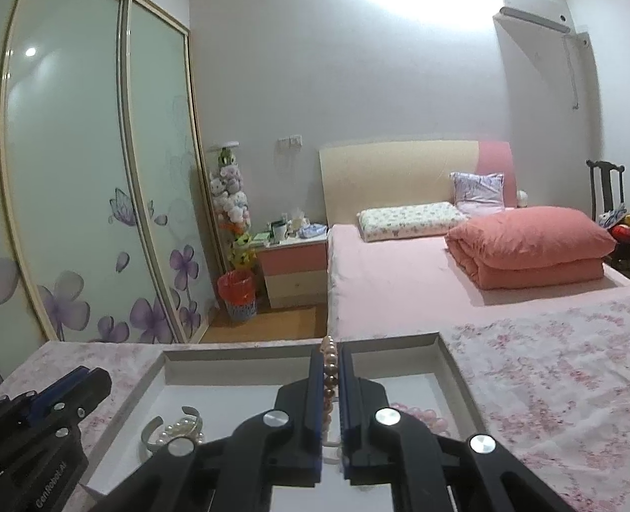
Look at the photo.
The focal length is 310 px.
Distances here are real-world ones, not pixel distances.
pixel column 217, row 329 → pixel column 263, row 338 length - 0.38 metres
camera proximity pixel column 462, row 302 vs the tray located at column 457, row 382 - The tray located at column 457, row 382
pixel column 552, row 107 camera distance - 1.82 metres
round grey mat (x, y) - No round grey mat in this image
